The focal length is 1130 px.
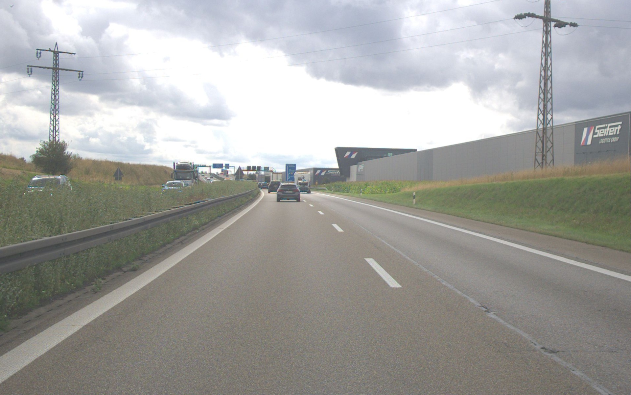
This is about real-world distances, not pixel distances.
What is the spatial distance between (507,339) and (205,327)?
308cm

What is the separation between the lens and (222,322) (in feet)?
39.8

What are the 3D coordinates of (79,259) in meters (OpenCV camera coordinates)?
(-3.26, 0.92, 15.72)

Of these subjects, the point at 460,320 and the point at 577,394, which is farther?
the point at 460,320

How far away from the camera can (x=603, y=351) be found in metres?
10.3

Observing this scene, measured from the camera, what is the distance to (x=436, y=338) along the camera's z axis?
1092cm

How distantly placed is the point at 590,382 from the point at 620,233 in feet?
83.5

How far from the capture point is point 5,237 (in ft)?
42.2

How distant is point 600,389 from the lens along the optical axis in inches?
331

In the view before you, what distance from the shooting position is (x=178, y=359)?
9665 mm

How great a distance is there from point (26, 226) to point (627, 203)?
27020 mm

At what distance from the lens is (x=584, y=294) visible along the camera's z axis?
50.8 feet

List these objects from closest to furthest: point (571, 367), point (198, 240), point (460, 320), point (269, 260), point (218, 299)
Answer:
point (571, 367) < point (460, 320) < point (218, 299) < point (269, 260) < point (198, 240)

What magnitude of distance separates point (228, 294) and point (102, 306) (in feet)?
6.68

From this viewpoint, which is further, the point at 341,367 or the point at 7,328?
the point at 7,328

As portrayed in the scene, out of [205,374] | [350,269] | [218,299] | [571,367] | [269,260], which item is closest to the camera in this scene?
[205,374]

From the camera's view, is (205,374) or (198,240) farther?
(198,240)

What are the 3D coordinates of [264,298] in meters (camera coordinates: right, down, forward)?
(-0.63, 1.35, 14.57)

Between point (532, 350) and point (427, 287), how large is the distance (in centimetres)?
600

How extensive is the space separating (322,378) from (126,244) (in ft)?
35.7

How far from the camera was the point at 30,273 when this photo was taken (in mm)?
12814

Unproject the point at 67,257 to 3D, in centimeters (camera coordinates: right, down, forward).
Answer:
(-319, 83, 1462)

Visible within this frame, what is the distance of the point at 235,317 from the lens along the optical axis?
1253 cm
